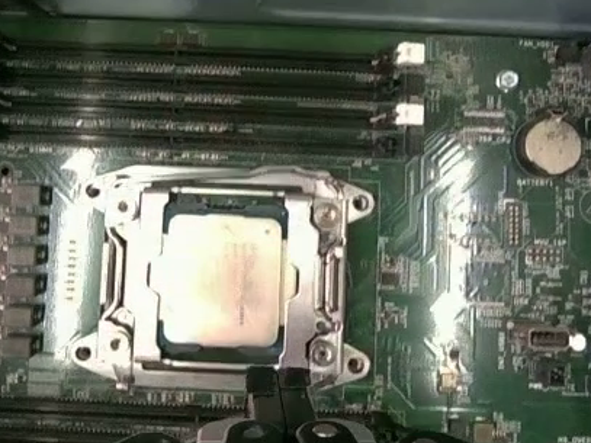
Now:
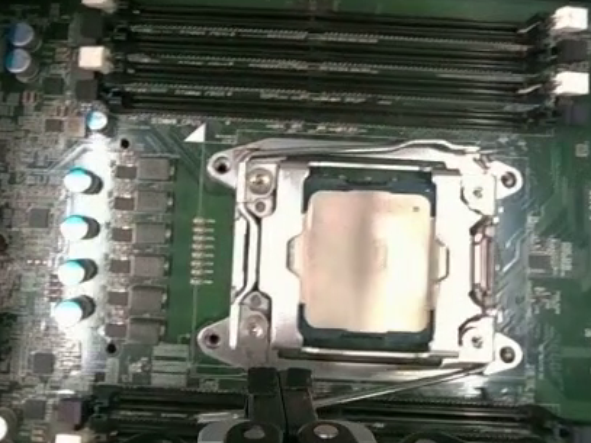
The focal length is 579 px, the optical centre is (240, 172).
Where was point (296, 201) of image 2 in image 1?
[158, 224]
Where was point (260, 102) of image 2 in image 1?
[130, 131]
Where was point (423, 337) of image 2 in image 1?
[273, 351]
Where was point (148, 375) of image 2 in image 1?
[25, 385]
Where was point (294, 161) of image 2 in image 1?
[157, 188]
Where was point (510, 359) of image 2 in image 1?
[359, 370]
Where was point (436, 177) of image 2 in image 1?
[288, 202]
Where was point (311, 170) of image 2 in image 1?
[172, 196]
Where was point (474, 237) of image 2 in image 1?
[324, 257]
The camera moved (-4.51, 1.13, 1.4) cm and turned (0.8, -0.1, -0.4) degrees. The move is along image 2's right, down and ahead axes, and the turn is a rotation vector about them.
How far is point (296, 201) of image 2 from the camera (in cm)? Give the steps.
Match in image 1: (158, 224)
Lens distortion: small
Corrected for the turn = (158, 224) rotated by (-0.8, 0.1, 0.4) degrees = (159, 232)
Parallax in x = 159 - 296 = -137 px
Pixels from centre = 159 - 240 = -81 px
Depth = (focal length * move right - pixels from centre * move ahead) / parallax = (579 * (-4.51) - (-81) * 1.4) / (-137) = (-2611.29 - (-113.4)) / (-137) = -2497.89 / (-137) = 18.2 cm
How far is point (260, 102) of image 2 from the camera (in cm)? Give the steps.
Match in image 1: (130, 131)
Lens distortion: small
Corrected for the turn = (130, 131) rotated by (-0.8, 0.1, 0.4) degrees = (131, 138)
Parallax in x = 131 - 260 = -129 px
Pixels from centre = 131 - 240 = -109 px
Depth = (focal length * move right - pixels from centre * move ahead) / parallax = (579 * (-4.51) - (-109) * 1.4) / (-129) = (-2611.29 - (-152.6)) / (-129) = -2458.69 / (-129) = 19.1 cm
